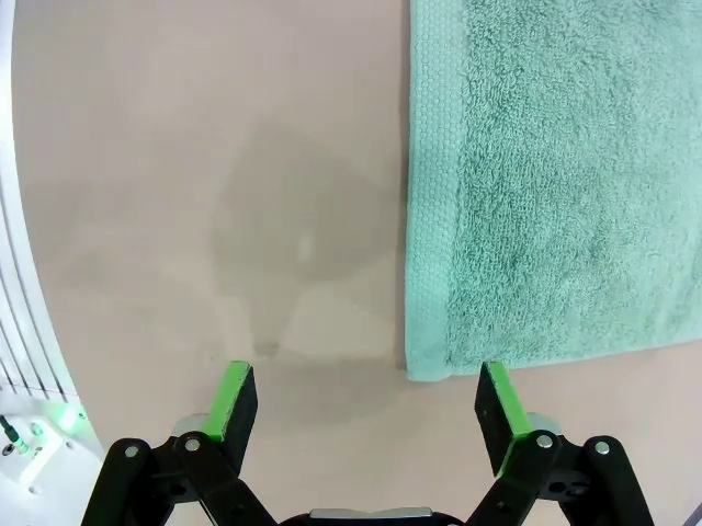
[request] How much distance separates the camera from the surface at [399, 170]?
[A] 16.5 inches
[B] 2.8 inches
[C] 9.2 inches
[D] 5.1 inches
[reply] D
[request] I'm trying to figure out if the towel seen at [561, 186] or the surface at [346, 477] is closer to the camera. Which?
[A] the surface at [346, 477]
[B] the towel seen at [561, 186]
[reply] B
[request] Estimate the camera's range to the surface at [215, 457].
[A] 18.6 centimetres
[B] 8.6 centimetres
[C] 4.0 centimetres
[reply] B
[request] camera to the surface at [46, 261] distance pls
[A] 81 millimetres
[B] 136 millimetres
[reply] B
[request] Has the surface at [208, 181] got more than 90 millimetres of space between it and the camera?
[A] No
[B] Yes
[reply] B
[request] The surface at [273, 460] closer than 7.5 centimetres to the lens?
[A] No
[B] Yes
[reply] A
